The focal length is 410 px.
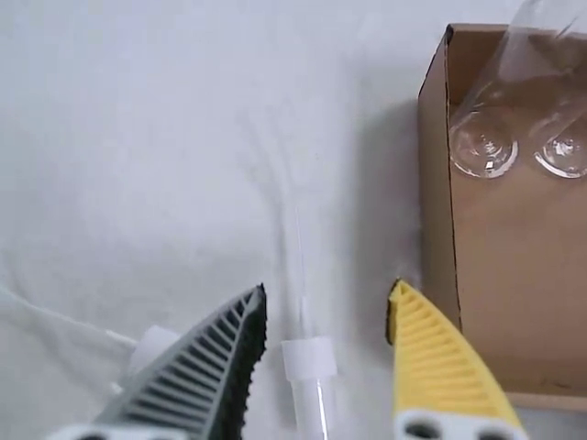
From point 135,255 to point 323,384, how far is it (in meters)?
0.108

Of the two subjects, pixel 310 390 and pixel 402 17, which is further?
pixel 402 17

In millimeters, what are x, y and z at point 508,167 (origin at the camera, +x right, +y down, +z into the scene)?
(112, -29, 216)

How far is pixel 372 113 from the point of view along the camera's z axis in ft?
0.749

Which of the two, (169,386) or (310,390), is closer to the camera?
(169,386)

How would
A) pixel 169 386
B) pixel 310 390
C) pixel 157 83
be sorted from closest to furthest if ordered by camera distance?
pixel 169 386 < pixel 310 390 < pixel 157 83

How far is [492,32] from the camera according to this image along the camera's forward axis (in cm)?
17.9

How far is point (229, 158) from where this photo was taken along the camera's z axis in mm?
220

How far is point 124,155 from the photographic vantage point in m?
0.221

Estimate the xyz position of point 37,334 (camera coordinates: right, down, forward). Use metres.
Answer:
(-0.118, 0.052, 0.192)

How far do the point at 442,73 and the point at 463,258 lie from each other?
0.285 ft

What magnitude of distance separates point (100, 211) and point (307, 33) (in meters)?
0.154

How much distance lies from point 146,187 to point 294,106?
9.1 cm

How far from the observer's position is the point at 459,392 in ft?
0.282

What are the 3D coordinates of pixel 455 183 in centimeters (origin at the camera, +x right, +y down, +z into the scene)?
(8.3, -2.0, 21.3)

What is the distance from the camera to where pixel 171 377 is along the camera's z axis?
8.8 cm

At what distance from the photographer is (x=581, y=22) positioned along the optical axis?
0.131 meters

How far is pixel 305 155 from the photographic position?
22.0cm

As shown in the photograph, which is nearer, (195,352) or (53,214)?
(195,352)

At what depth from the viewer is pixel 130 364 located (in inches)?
7.17

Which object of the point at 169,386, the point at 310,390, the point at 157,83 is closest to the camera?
the point at 169,386

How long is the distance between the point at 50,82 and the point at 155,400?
222 millimetres

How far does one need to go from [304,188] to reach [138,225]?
8.6 cm
